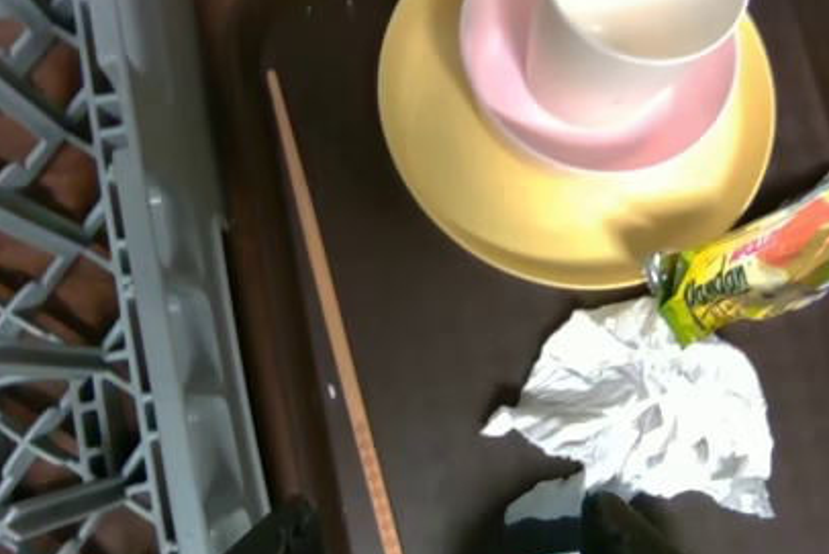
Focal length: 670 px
To narrow the gap to the cup, which vertical direction should the gripper move in the picture?
Options: down | up
-> up
Judging by the image, which way, down or up, should the cup go to reach the green-and-orange snack wrapper?
Options: down | up
-> down
To reach the pink bowl located at (650, 140), which vertical direction in the picture must the green-and-orange snack wrapper travel?
Options: down | up
-> up
